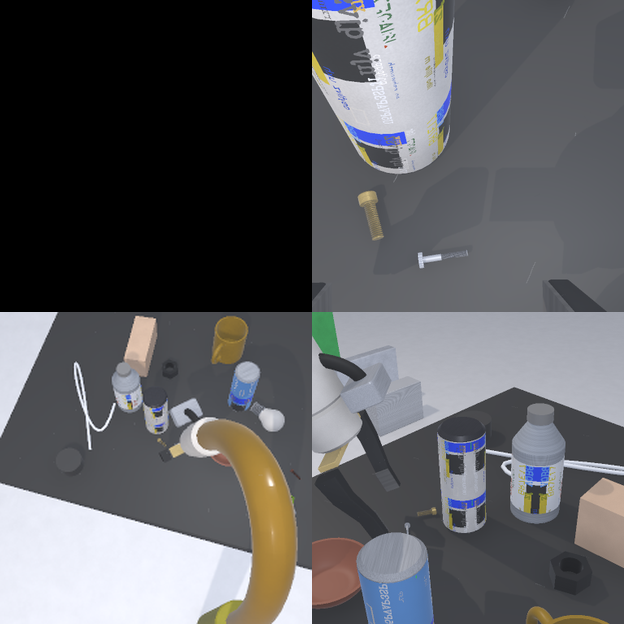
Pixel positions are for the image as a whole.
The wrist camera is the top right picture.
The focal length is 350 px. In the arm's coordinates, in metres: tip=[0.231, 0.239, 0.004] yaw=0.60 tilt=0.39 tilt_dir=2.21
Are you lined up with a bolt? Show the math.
Bolt: pixel (439, 257)
Spot straight below the gripper: (438, 303)
Offset right in the picture: about 0.001 m
Offset up in the picture: about 0.020 m
Picture right, in the arm's axes = (cos(yaw), sin(yaw)) = (cos(0.60), sin(0.60)) = (0.825, 0.565)
Picture up, in the arm's axes = (-sin(yaw), cos(yaw)) = (-0.565, 0.825)
Move = offset right * picture right + offset up * picture up = 0.001 * (0.825, 0.565) + 0.020 * (-0.565, 0.825) = (-0.010, 0.017) m
Target = tip + move = (0.231, 0.239) + (-0.010, 0.017) = (0.221, 0.256) m
Distance to move = sqrt((-0.010)^2 + 0.017^2) = 0.01972 m
Lined up (within 0.02 m)? 0.01972 < 0.02, so yes
